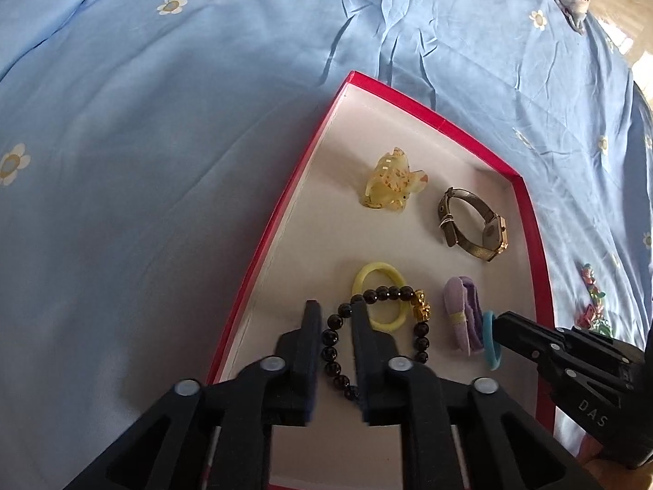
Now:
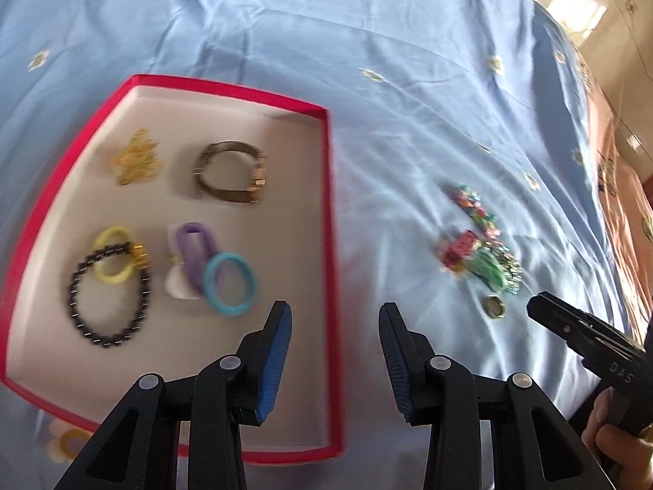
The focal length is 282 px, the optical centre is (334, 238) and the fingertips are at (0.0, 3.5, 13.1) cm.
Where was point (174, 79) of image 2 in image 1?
[393, 93]
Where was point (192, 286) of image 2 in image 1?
[471, 343]
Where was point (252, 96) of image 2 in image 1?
[465, 141]
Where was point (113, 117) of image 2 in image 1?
[332, 113]
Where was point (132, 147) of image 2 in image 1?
[396, 170]
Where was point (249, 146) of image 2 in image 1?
[482, 201]
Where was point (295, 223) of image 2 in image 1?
[513, 285]
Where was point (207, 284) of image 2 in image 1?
[489, 343]
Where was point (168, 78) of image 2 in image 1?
[387, 89]
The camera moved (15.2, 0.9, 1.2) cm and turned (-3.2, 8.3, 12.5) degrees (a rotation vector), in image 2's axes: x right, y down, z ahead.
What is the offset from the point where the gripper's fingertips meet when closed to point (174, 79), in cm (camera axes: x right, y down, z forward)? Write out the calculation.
Same point in image 1: (393, 93)
Lens distortion: too large to triangulate
Depth by eye ≈ 21.1 cm
Right of the camera ≈ -15.7 cm
Down from the camera ≈ -15.5 cm
Offset = (right, down, depth) - fingertips = (-15.7, -15.5, 21.1) - (0.0, 3.5, 13.1) = (-15.7, -19.0, 8.0) cm
If I closed now, would that point be between the fingertips? no
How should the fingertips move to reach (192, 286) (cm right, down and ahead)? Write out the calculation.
Same point in image 1: (471, 343)
Lens distortion: too large to triangulate
Depth by eye ≈ 14.8 cm
Right of the camera ≈ -8.3 cm
Down from the camera ≈ 2.8 cm
Offset = (right, down, depth) - fingertips = (-8.3, 2.8, 14.8) - (0.0, 3.5, 13.1) = (-8.3, -0.7, 1.7) cm
If I closed now, would that point be between the fingertips? no
